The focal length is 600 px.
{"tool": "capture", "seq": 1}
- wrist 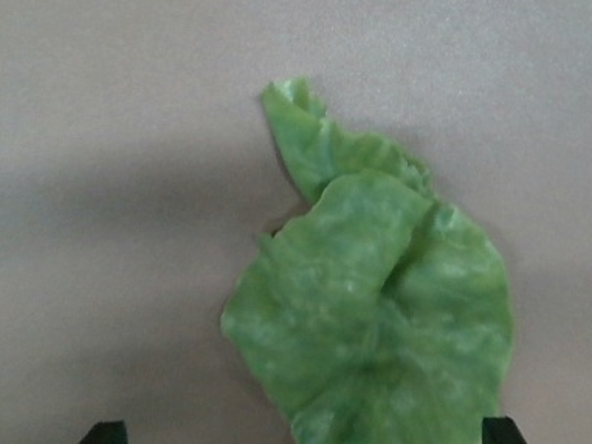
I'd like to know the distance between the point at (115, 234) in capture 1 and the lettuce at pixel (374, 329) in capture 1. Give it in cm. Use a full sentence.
Measured in 3D, the distance from the point at (115, 234) in capture 1 to the lettuce at pixel (374, 329) in capture 1 is 10.0cm.

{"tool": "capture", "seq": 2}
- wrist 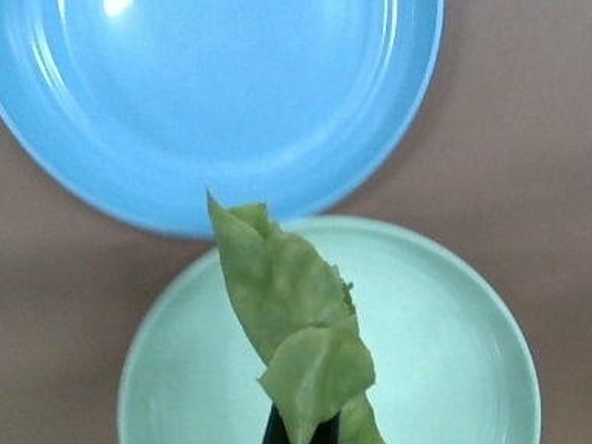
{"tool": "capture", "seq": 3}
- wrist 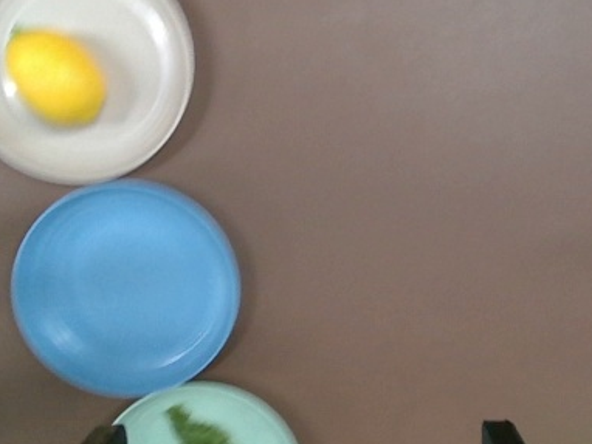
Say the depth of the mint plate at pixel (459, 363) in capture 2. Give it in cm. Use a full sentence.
The distance from the camera to the mint plate at pixel (459, 363) in capture 2 is 30.6cm.

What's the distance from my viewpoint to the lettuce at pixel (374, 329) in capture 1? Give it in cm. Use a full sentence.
Measured from the camera, the lettuce at pixel (374, 329) in capture 1 is 20.2cm away.

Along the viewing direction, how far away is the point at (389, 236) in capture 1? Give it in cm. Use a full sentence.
The scene depth at the point at (389, 236) in capture 1 is 19.0cm.

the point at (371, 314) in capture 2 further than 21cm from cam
yes

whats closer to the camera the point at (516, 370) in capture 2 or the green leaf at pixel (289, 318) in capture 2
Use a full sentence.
For the point at (516, 370) in capture 2 versus the green leaf at pixel (289, 318) in capture 2, closer to the camera is the green leaf at pixel (289, 318) in capture 2.

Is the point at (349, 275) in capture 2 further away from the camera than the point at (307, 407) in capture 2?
yes

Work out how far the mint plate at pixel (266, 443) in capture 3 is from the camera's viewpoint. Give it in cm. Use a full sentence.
The range from the camera to the mint plate at pixel (266, 443) in capture 3 is 58.2cm.

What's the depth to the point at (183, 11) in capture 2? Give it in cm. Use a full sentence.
The scene depth at the point at (183, 11) in capture 2 is 28.5cm.

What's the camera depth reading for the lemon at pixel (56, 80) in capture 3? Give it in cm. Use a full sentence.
From where the picture was taken, the lemon at pixel (56, 80) in capture 3 is about 49.7cm away.

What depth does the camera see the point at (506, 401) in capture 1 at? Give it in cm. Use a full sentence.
The point at (506, 401) in capture 1 has a depth from the camera of 22.5cm.

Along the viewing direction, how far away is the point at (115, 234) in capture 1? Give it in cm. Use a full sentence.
The point at (115, 234) in capture 1 lies at roughly 22.4cm from the camera.

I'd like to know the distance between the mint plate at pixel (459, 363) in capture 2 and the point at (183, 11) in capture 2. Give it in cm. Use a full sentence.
The distance separating the mint plate at pixel (459, 363) in capture 2 and the point at (183, 11) in capture 2 is roughly 22.2cm.

